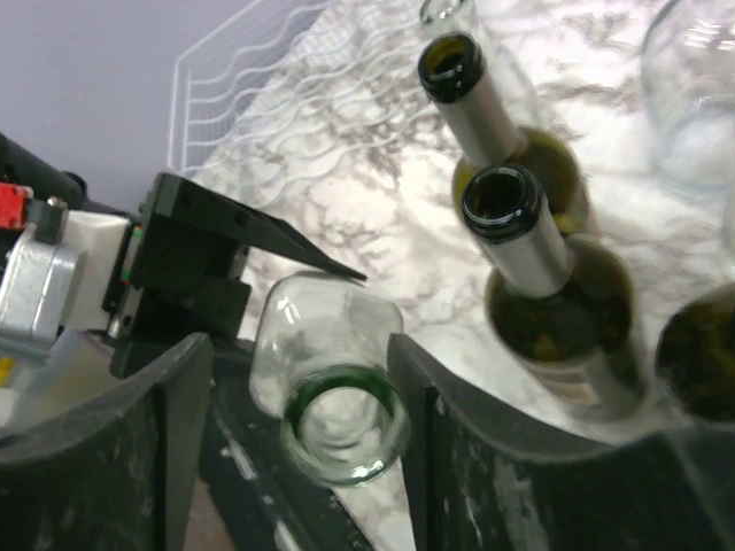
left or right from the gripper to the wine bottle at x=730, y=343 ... right
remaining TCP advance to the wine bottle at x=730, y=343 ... 1.4cm
